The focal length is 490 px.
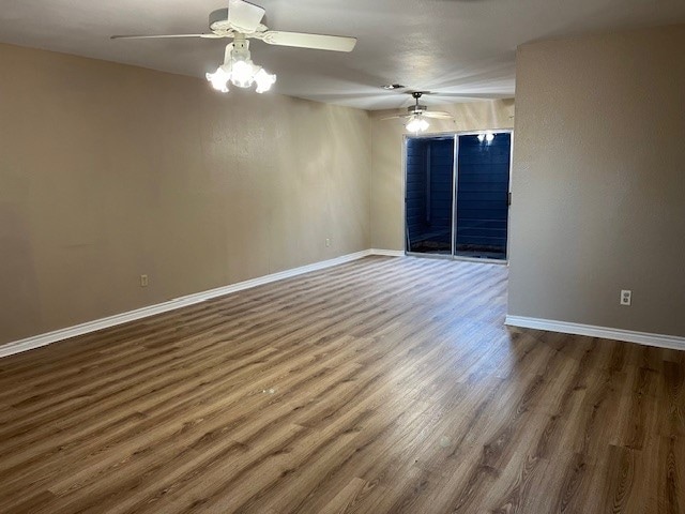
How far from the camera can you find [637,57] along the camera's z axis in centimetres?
378

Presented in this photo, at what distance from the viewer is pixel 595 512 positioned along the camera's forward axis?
80.0 inches

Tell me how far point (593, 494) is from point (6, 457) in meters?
2.82

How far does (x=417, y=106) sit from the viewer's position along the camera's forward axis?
22.0ft

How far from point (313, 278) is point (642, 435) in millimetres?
4633

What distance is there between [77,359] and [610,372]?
13.0 feet

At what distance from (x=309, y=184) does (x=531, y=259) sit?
12.2 feet

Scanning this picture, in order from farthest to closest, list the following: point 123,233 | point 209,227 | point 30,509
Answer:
point 209,227 → point 123,233 → point 30,509

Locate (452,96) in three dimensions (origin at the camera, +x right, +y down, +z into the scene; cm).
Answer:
(153, -223, 684)

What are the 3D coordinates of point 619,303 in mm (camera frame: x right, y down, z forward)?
(2283, 384, 4055)

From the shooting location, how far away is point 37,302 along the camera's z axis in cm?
416

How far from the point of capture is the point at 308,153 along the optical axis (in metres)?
7.13

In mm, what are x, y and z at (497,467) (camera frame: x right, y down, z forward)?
(737, 1002, 2340)

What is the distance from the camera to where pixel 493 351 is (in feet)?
12.7

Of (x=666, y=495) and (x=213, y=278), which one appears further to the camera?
(x=213, y=278)

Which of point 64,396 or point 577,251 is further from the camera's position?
point 577,251

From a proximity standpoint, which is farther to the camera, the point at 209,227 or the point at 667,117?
the point at 209,227

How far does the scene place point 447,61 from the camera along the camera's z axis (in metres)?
4.69

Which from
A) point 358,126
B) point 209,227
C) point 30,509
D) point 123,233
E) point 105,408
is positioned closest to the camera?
point 30,509

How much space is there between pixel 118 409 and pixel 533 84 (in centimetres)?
401

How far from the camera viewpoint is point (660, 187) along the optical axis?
3.81 m

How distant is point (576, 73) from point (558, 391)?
100 inches

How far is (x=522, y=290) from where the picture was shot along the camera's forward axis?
4438 millimetres
